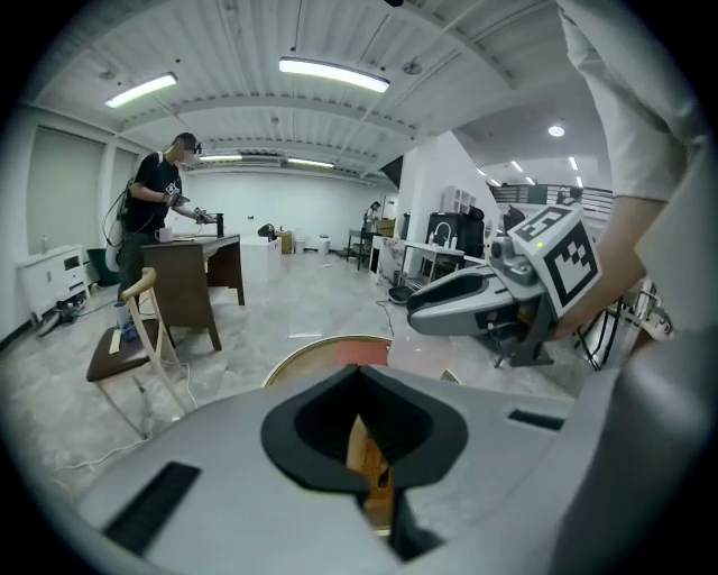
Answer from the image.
Question: Is pixel (305, 157) further back in the scene than pixel (357, 280)? Reply YES or NO.
Answer: YES

Question: 0.34 feet: is pixel (499, 267) farther than that from the camera? Reply YES or NO.
Answer: YES

Question: Nearer to camera: pixel (294, 362), or pixel (228, 334)? Answer in a sentence.
Answer: In the comparison between pixel (294, 362) and pixel (228, 334), the closer to the camera is pixel (294, 362).

Question: For my depth test, please say which of pixel (241, 295) and pixel (430, 189) is the farther object. Answer in a sentence.
Answer: Out of pixel (241, 295) and pixel (430, 189), the one further from the camera is pixel (430, 189).

